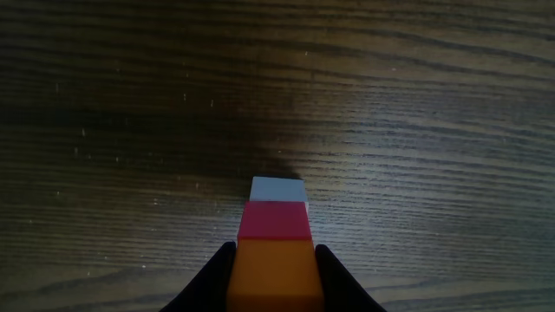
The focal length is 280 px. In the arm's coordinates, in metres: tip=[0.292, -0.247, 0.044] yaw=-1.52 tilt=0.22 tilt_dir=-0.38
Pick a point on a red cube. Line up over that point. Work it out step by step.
Red cube: pixel (275, 220)
Where the gripper would land: (269, 197)
Error right in the picture ≈ 0.001 m
Error up in the picture ≈ 0.008 m (measured parallel to the ground, though from here the point appears below the landing spot)
Picture right, in the arm's axes = (cos(yaw), sin(yaw)) = (cos(-1.52), sin(-1.52)) = (0.051, -0.999)
Picture up, in the arm's axes = (-sin(yaw), cos(yaw)) = (0.999, 0.051)
Move = error right × picture right + error up × picture up = 0.001 × (0.051, -0.999) + 0.008 × (0.999, 0.051) = (0.008, -0.001) m
New position = tip + move = (0.292, -0.247) + (0.008, -0.001) = (0.300, -0.248) m
Distance to move = √(0.008² + (-0.001)²) = 0.008 m
Lined up to begin with (within 0.02 m)? 0.008 < 0.02, so yes
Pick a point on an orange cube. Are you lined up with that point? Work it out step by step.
Orange cube: pixel (273, 273)
Where the gripper would land: (269, 197)
Error right in the picture ≈ 0.000 m
Error up in the picture ≈ 0.008 m (measured parallel to the ground, though from here the point appears below the landing spot)
Picture right, in the arm's axes = (cos(yaw), sin(yaw)) = (cos(-1.52), sin(-1.52)) = (0.051, -0.999)
Picture up, in the arm's axes = (-sin(yaw), cos(yaw)) = (0.999, 0.051)
Move = error right × picture right + error up × picture up = 0.000 × (0.051, -0.999) + 0.008 × (0.999, 0.051) = (0.008, 0.000) m
New position = tip + move = (0.292, -0.247) + (0.008, 0.000) = (0.300, -0.247) m
Distance to move = √(0.008² + 0.000²) = 0.008 m
Lined up (within 0.02 m)? 0.008 < 0.02, so yes
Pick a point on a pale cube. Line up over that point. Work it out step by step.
Pale cube: pixel (277, 190)
Where the gripper would land: (269, 197)
Error right in the picture ≈ 0.003 m
Error up in the picture ≈ 0.009 m
Picture right, in the arm's axes = (cos(yaw), sin(yaw)) = (cos(-1.52), sin(-1.52)) = (0.051, -0.999)
Picture up, in the arm's axes = (-sin(yaw), cos(yaw)) = (0.999, 0.051)
Move = error right × picture right + error up × picture up = 0.003 × (0.051, -0.999) + 0.009 × (0.999, 0.051) = (0.009, -0.003) m
New position = tip + move = (0.292, -0.247) + (0.009, -0.003) = (0.301, -0.250) m
Distance to move = √(0.009² + (-0.003)²) = 0.009 m
Lined up to begin with (within 0.02 m)? 0.009 < 0.02, so yes
